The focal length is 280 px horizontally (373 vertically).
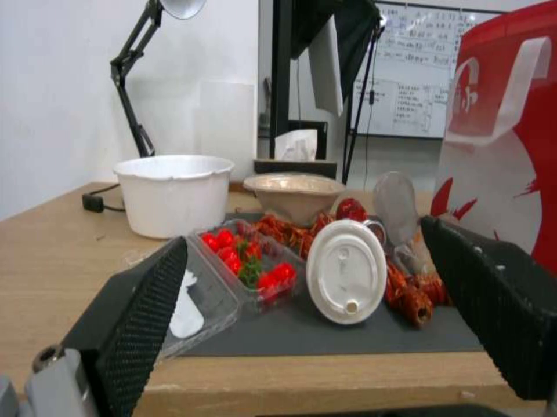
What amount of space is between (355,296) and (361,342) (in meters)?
0.035

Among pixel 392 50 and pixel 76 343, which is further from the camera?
pixel 392 50

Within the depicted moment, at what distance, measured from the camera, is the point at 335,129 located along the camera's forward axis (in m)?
2.747

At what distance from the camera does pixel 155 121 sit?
0.796 m

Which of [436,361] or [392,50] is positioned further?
[392,50]

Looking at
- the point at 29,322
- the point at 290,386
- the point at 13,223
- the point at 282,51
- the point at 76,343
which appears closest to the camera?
the point at 76,343

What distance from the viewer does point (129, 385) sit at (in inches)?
3.09

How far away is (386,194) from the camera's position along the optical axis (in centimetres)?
55.2

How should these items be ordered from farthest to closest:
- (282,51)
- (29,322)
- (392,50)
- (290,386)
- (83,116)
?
(392,50) → (282,51) → (83,116) → (29,322) → (290,386)

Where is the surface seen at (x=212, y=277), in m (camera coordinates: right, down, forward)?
(-0.084, 0.059, 0.347)

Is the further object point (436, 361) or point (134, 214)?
point (134, 214)

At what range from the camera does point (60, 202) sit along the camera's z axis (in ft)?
2.098

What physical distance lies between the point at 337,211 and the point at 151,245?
33.4 cm

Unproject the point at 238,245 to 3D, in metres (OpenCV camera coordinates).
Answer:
(-0.061, 0.034, 0.409)

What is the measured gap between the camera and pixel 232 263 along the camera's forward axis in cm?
37.1

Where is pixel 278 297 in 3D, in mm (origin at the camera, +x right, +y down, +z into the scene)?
(-3, 73, 332)

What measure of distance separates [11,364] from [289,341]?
251 millimetres

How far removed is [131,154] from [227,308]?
673mm

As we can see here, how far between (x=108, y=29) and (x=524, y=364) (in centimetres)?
93.8

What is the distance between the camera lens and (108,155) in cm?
80.8

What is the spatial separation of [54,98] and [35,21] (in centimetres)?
14.6

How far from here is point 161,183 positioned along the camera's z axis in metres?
0.451

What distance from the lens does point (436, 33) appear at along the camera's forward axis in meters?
2.478
